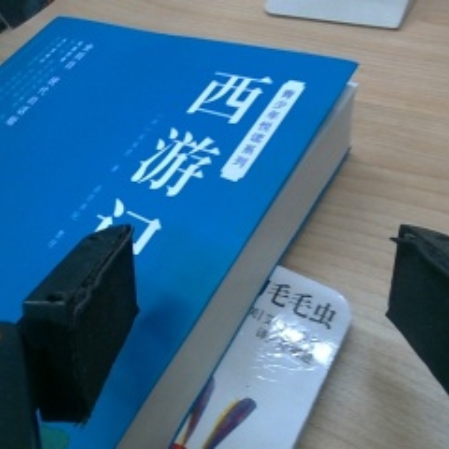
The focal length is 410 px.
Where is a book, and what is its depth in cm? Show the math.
Pixel: (253, 403)
Endpoints: (225, 355), (313, 399)
Span in pixels = sqrt((313 - 225)^2 + (399 - 355)^2) = 98 px
Physical span: about 3.0 cm
Distance = focal length * physical span / span in pixels = 410 * 3.0 / 98 = 12.6 cm
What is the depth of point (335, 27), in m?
0.225
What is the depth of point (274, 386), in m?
0.122
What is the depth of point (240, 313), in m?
0.130
